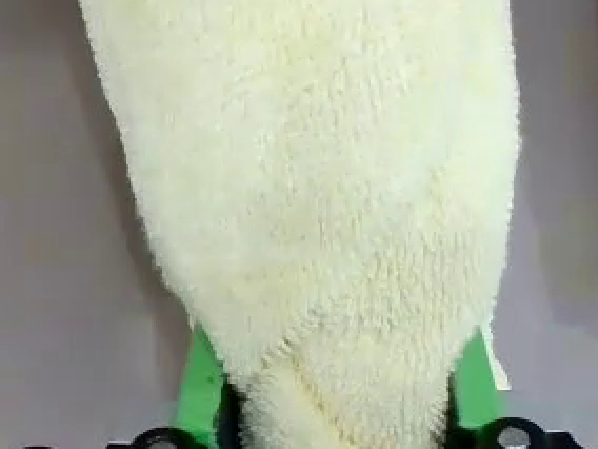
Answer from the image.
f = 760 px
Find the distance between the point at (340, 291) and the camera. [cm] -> Around 11.4 cm.
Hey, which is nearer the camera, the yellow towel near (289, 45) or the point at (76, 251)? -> The yellow towel near (289, 45).
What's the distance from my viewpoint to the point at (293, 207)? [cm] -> Around 11.0 cm.
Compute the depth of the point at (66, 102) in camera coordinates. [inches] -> Around 6.1 in.
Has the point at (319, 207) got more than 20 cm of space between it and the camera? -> No.
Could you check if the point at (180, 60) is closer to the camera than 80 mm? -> No.
